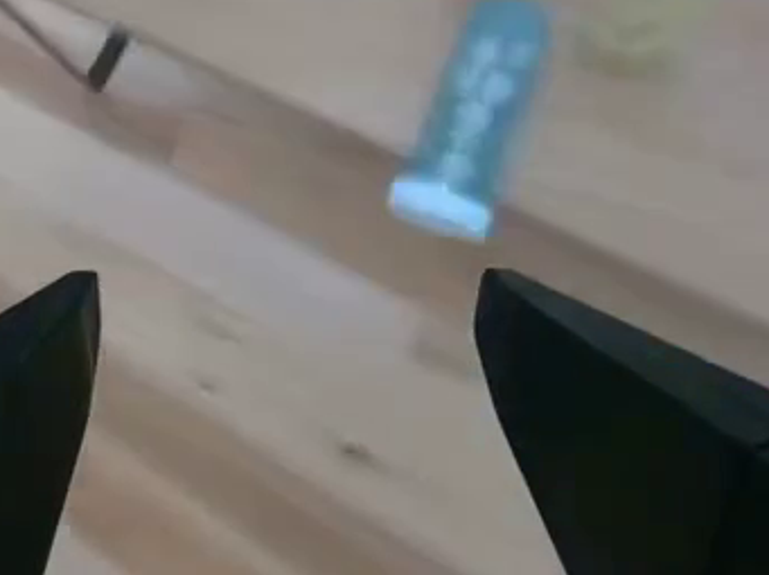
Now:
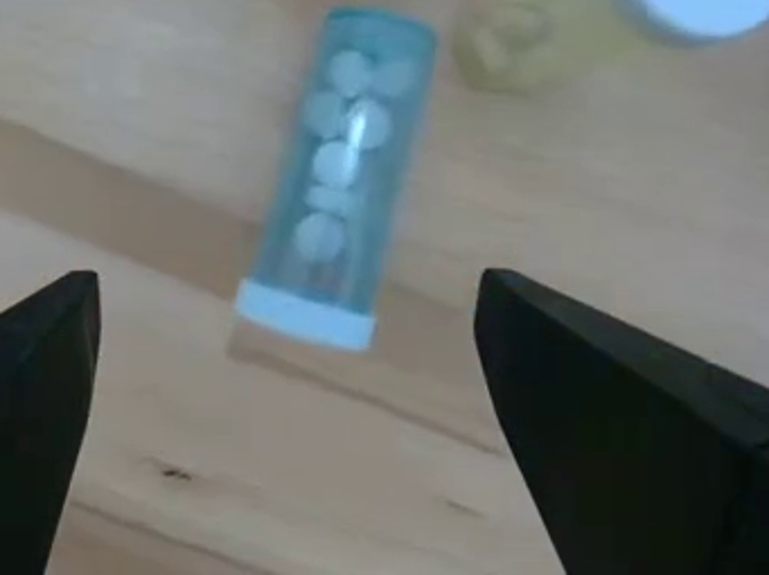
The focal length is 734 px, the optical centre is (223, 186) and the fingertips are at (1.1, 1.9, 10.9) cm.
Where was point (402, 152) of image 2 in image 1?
[522, 110]
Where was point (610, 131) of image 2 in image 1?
[727, 107]
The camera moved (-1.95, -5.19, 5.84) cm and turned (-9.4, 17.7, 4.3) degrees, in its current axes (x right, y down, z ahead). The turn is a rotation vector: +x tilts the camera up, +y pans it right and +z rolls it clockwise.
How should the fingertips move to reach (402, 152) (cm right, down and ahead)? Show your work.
In image 1: (522, 110)
Lens distortion: small
Without the rotation = (522, 110) rotated by (9.4, -17.7, -4.3) degrees = (275, -19)
Parallax in y = -19 − 152 = -171 px
Pixels from centre = -19 − 186 = -205 px
Depth = (focal length × move down − pixels from centre × move ahead) / parallax = (734 × (-5.19) − (-205) × 5.84) / (-171) = (-3809.46 − (-1197.2)) / (-171) = -2612.26 / (-171) = 15.3 cm
Right of the camera = (x − centre x) × depth / focal length = (402 − 223) × 15.3 / 734 = 3.7 cm
Down from the camera = (y − centre y) × depth / focal length = (152 − 186) × 15.3 / 734 = -0.7 cm
Offset = (right, down, depth) − fingertips = (3.7, -0.7, 15.3) − (1.1, 1.9, 10.9) = (2.6, -2.6, 4.4) cm
Between the fingers? no
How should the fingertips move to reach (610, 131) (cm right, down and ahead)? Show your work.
In image 1: (727, 107)
Lens distortion: small
Without the rotation = (727, 107) rotated by (9.4, -17.7, -4.3) degrees = (444, -25)
Parallax in x = 444 − 610 = -166 px
Pixels from centre = 444 − 223 = 221 px
Depth = (focal length × move right − pixels from centre × move ahead) / parallax = (734 × (-1.95) − 221 × 5.84) / (-166) = (-1431.3 − 1290.64) / (-166) = -2721.94 / (-166) = 16.4 cm
Right of the camera = (x − centre x) × depth / focal length = (610 − 223) × 16.4 / 734 = 8.6 cm
Down from the camera = (y − centre y) × depth / focal length = (131 − 186) × 16.4 / 734 = -1.2 cm
Offset = (right, down, depth) − fingertips = (8.6, -1.2, 16.4) − (1.1, 1.9, 10.9) = (7.5, -3.1, 5.5) cm
Between the fingers? no
